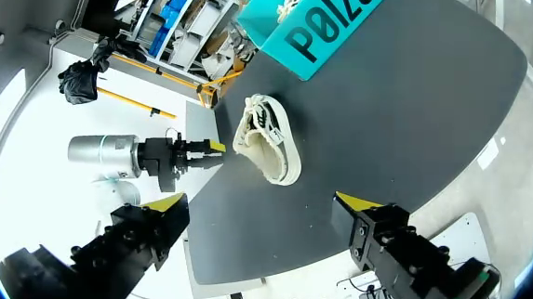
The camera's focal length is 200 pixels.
Q1. how wide would u say the shoe is
(in metres)
A1. I'd estimate 0.133m.

